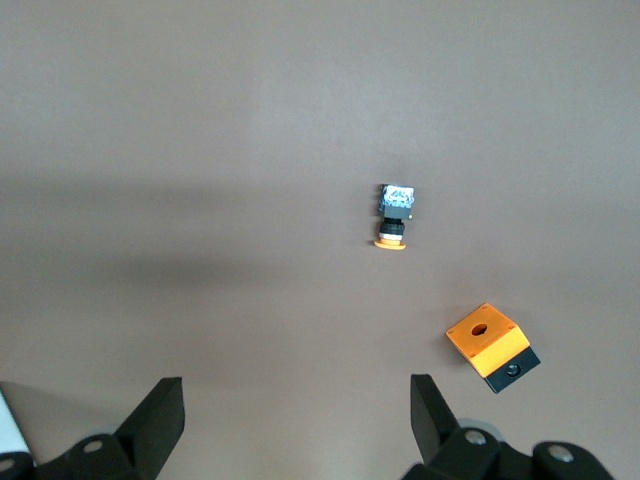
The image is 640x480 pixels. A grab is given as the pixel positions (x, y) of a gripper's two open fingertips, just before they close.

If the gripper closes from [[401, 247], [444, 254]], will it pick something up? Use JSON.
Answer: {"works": false, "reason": "finger_hits_object"}

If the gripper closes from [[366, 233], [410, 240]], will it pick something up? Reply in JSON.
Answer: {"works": true}

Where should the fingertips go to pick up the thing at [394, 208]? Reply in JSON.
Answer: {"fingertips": [[370, 213], [415, 217]]}

